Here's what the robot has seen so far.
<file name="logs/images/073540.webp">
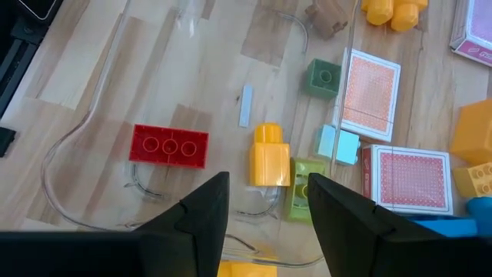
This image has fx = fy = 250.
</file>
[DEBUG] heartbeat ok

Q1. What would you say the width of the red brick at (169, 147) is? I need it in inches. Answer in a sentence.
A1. I'd say 1.3 inches.

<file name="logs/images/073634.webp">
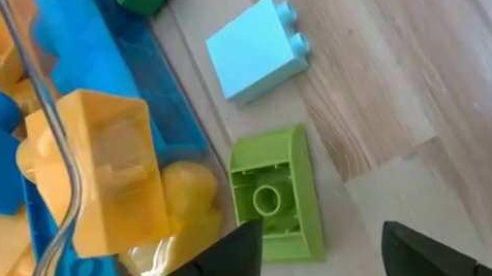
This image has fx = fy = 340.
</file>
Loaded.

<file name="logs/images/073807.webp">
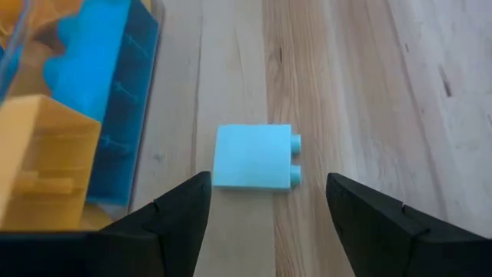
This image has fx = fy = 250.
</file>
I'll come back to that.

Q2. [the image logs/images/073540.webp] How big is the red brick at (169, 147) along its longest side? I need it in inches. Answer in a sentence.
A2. It measures roughly 2.5 inches.

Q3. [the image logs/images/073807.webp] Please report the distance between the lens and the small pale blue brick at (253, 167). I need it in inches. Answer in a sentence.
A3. It's 4.9 inches away.

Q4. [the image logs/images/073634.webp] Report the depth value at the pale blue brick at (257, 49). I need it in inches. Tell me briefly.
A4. About 5.9 inches from the camera.

